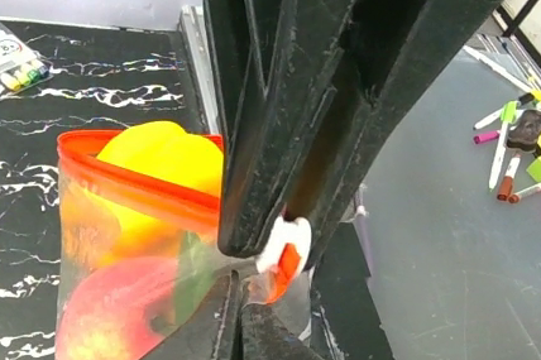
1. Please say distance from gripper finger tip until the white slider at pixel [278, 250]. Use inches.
1.0 inches.
